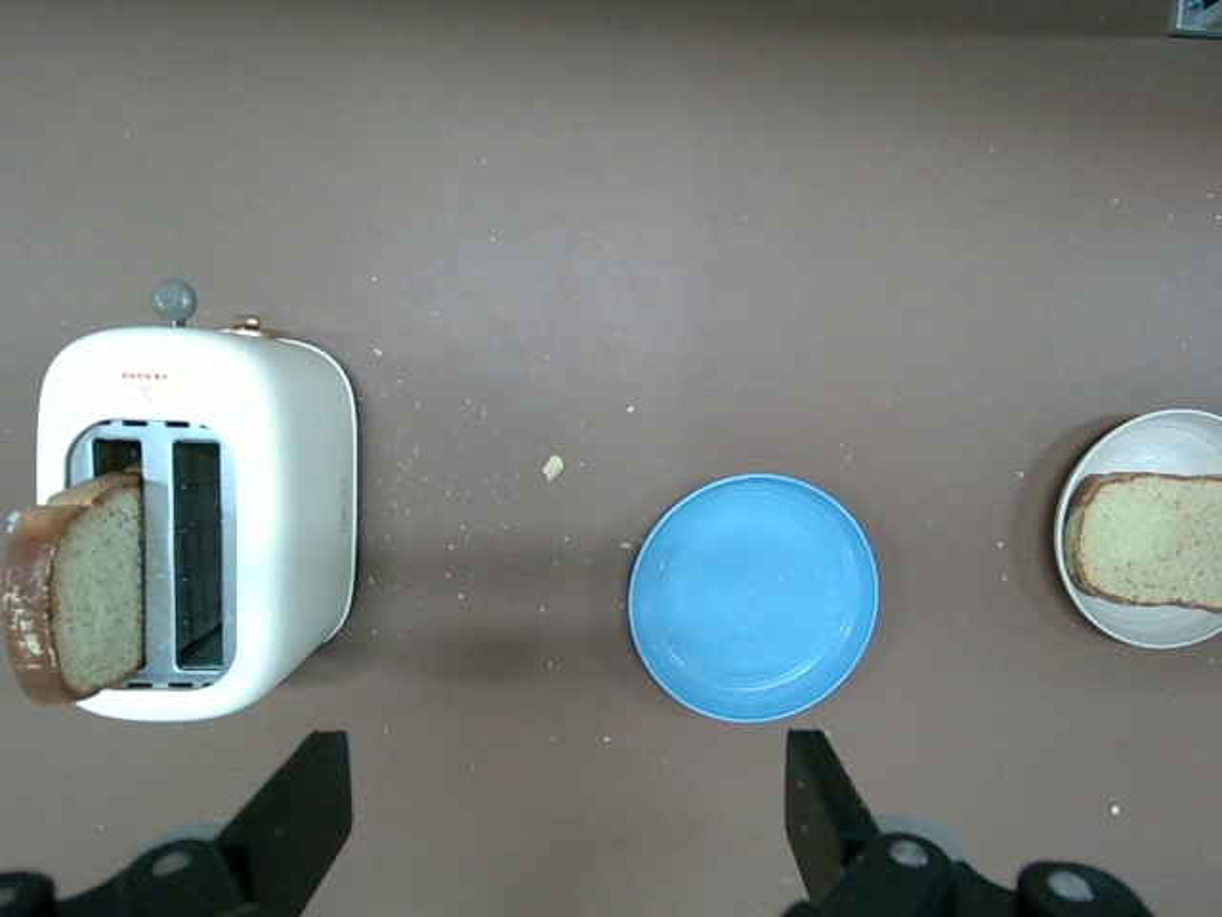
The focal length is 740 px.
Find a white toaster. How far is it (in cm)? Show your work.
Location: (235, 419)
Edges: (196, 329), (196, 719)
Apparent size = 719 - 329 = 390 px
Physical size ≈ 21.5 cm
Distance = focal length * physical size / apparent size = 740 * 21.5 / 390 = 40.8 cm
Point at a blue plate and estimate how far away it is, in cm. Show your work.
Location: (753, 597)
Edges: (664, 688), (843, 509)
Apparent size = sqrt((843 - 664)^2 + (688 - 509)^2) = 253 px
Physical size ≈ 19.7 cm
Distance = focal length * physical size / apparent size = 740 * 19.7 / 253 = 57.6 cm
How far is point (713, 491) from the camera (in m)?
0.578
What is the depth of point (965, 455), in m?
0.601
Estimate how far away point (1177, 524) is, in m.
0.598
